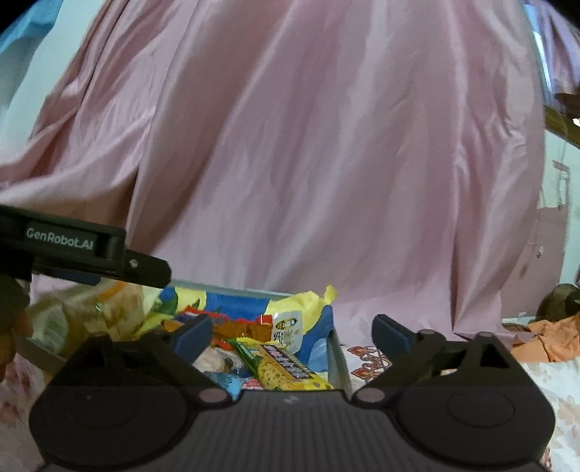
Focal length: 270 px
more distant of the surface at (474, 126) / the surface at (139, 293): the surface at (474, 126)
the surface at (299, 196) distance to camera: 402mm
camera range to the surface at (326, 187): 391mm
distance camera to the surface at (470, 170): 434mm
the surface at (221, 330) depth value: 293mm
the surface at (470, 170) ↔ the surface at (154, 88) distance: 638mm
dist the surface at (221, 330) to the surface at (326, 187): 248mm
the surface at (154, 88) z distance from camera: 390mm
